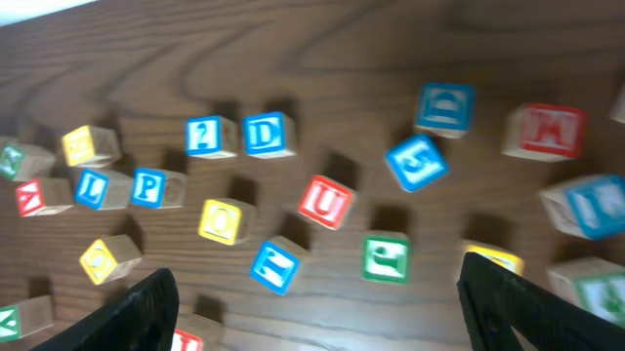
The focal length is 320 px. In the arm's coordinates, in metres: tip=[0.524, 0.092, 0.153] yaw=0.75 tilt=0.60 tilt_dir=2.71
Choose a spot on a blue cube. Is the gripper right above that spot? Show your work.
Blue cube: pixel (268, 127)
Where the gripper would land: (360, 242)
Error right in the image ~ -0.064 m
Error up in the image ~ 0.085 m
Image right, in the arm's axes = (cos(yaw), sin(yaw)) = (cos(0.75), sin(0.75)) = (0.732, 0.682)
Image up, in the arm's axes = (-sin(yaw), cos(yaw)) = (-0.682, 0.732)
Move = error right * image right + error up * image up = -0.064 * (0.732, 0.682) + 0.085 * (-0.682, 0.732) = (-0.105, 0.019) m
Target = tip + move = (0.524, 0.092) + (-0.105, 0.019) = (0.419, 0.111) m
Length of the move = sqrt((-0.105)**2 + 0.019**2) = 0.107 m
Lined up (within 0.02 m)? 0.107 >= 0.02, so no
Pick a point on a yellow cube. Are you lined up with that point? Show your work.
Yellow cube: pixel (229, 214)
Where the gripper would land: (360, 242)
Error right in the image ~ -0.096 m
Error up in the image ~ 0.021 m
Image right, in the arm's axes = (cos(yaw), sin(yaw)) = (cos(0.75), sin(0.75)) = (0.732, 0.682)
Image up, in the arm's axes = (-sin(yaw), cos(yaw)) = (-0.682, 0.732)
Move = error right * image right + error up * image up = -0.096 * (0.732, 0.682) + 0.021 * (-0.682, 0.732) = (-0.085, -0.050) m
Target = tip + move = (0.524, 0.092) + (-0.085, -0.050) = (0.439, 0.042) m
Length of the move = sqrt((-0.085)**2 + (-0.050)**2) = 0.099 m
Lined up (within 0.02 m)? 0.099 >= 0.02, so no
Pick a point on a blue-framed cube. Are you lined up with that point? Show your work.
Blue-framed cube: pixel (417, 165)
Where the gripper would land: (360, 242)
Error right in the image ~ 0.042 m
Error up in the image ~ 0.054 m
Image right, in the arm's axes = (cos(yaw), sin(yaw)) = (cos(0.75), sin(0.75)) = (0.732, 0.682)
Image up, in the arm's axes = (-sin(yaw), cos(yaw)) = (-0.682, 0.732)
Move = error right * image right + error up * image up = 0.042 * (0.732, 0.682) + 0.054 * (-0.682, 0.732) = (-0.006, 0.068) m
Target = tip + move = (0.524, 0.092) + (-0.006, 0.068) = (0.518, 0.160) m
Length of the move = sqrt((-0.006)**2 + 0.068**2) = 0.068 m
Lined up (within 0.02 m)? 0.068 >= 0.02, so no
